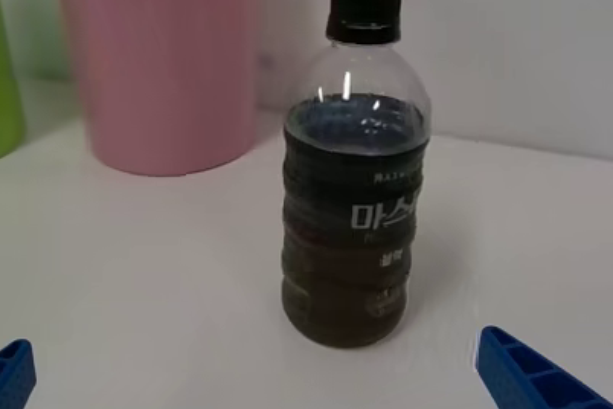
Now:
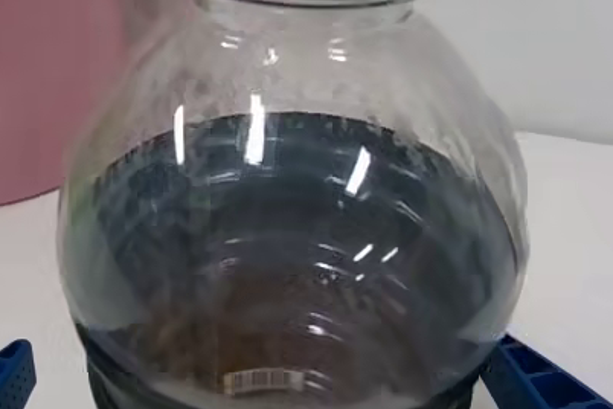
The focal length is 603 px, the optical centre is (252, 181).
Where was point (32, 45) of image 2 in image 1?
[213, 80]
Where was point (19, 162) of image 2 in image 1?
[197, 148]
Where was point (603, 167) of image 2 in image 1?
[563, 166]
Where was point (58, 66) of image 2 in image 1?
[224, 93]
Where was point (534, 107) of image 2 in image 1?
[520, 129]
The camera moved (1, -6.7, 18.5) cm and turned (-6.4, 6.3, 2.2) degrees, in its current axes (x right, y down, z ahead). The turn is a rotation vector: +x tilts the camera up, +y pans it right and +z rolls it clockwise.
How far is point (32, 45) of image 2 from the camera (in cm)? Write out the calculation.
Same point in image 1: (213, 80)
Lens distortion: small
Corrected for the turn = (213, 80) rotated by (6.4, -6.3, -2.2) degrees = (138, 10)
Disparity in x = 138 − 32 = 106 px
Pixels from centre = 138 − 252 = -114 px
Depth = (focal length × move right − pixels from centre × move ahead) ÷ disparity = (603 × 1 − (-114) × 18.5) ÷ 106 = (603 − (-2109)) ÷ 106 = 2712 ÷ 106 = 25.6 cm
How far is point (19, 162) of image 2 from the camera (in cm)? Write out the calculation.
Same point in image 1: (197, 148)
Lens distortion: small
Corrected for the turn = (197, 148) rotated by (6.4, -6.3, -2.2) degrees = (125, 82)
Disparity in x = 125 − 19 = 106 px
Pixels from centre = 125 − 252 = -127 px
Depth = (focal length × move right − pixels from centre × move ahead) ÷ disparity = (603 × 1 − (-127) × 18.5) ÷ 106 = (603 − (-2349.5)) ÷ 106 = 2952.5 ÷ 106 = 27.9 cm
